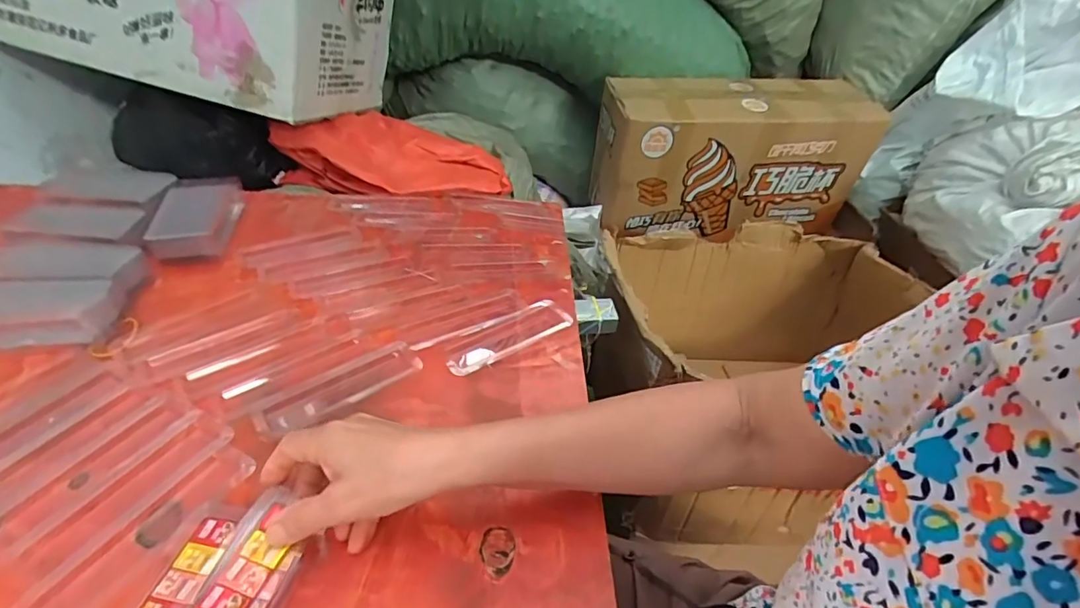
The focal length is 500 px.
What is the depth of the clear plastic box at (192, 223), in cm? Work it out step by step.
Opposite edges: (151, 219), (239, 218)
Actual size ≈ 10.4 cm
Size in the image = √((239 - 151)² + (219 - 218)²) = 88 px
Depth = focal length × actual size / size in the image = 500 × 10.4 / 88 = 59.1 cm
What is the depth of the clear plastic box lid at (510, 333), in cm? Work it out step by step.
Opposite edges: (447, 366), (562, 310)
Actual size ≈ 12.8 cm
Size in the image = √((562 - 447)² + (366 - 310)²) = 128 px
Depth = focal length × actual size / size in the image = 500 × 12.8 / 128 = 50.0 cm
